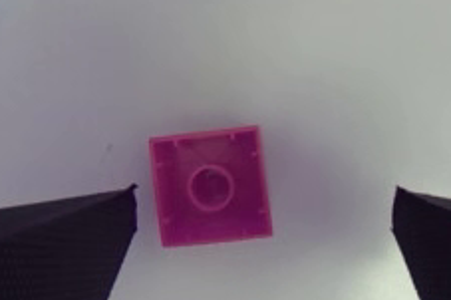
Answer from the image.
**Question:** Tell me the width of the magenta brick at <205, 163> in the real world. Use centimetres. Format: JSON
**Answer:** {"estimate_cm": 3}

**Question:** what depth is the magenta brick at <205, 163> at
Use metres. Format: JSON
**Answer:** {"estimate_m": 0.13}

